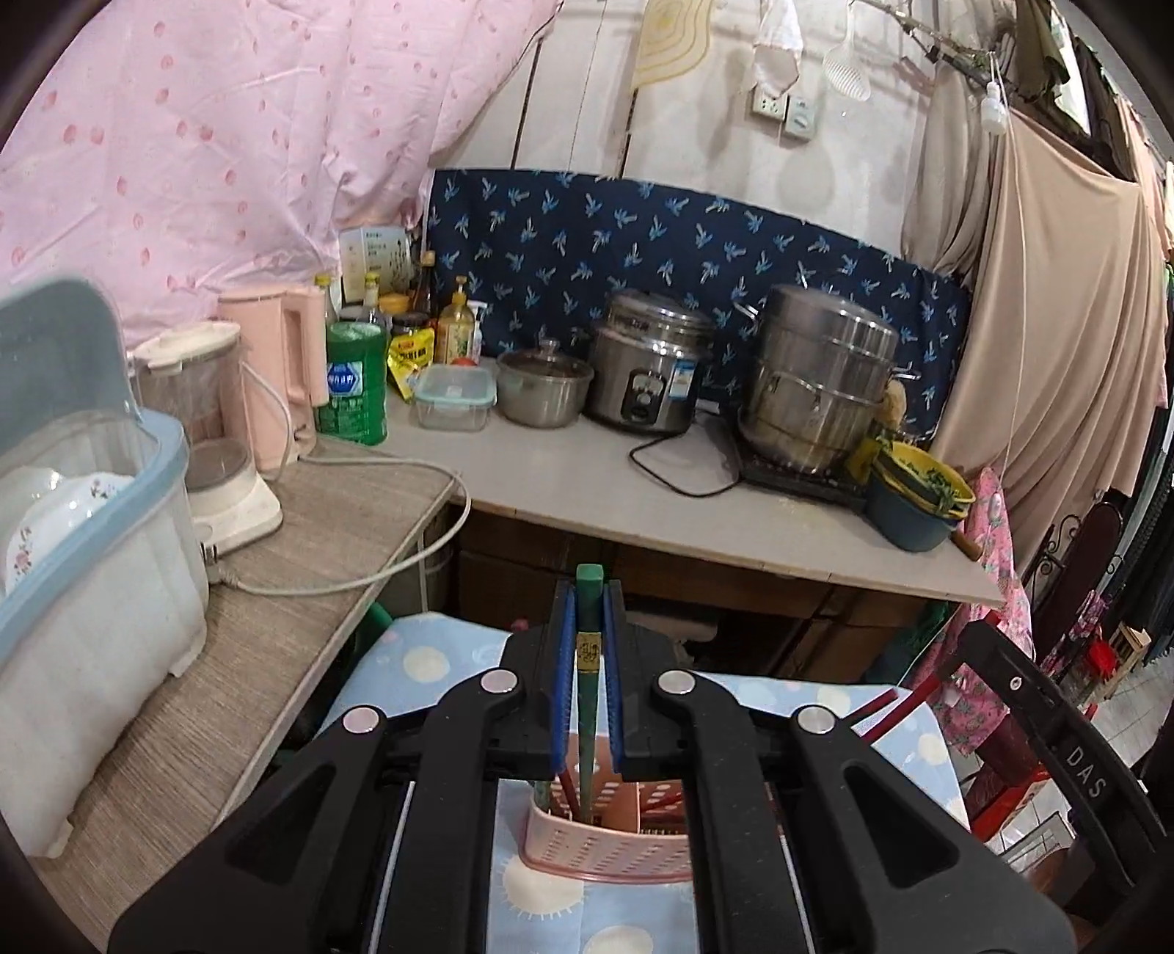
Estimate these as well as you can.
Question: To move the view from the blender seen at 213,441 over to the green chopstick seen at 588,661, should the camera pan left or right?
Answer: right

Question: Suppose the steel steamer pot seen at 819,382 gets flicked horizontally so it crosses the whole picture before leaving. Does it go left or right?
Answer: left

